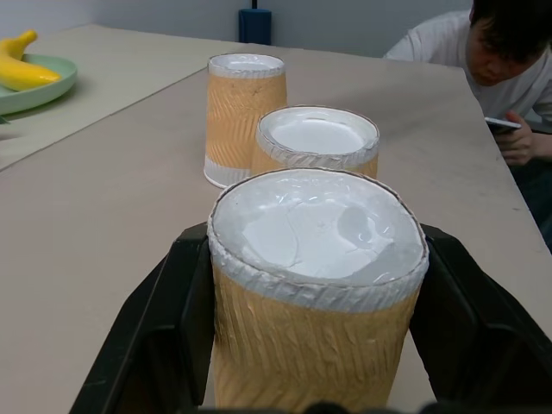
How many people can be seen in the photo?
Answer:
Just one
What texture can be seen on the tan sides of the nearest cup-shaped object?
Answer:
Its tan sides have a wavy, ridged texture.
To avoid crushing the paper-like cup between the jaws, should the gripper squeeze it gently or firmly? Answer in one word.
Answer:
Gently
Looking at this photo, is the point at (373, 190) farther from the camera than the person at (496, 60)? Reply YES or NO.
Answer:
NO
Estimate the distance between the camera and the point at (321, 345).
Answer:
0.065 m
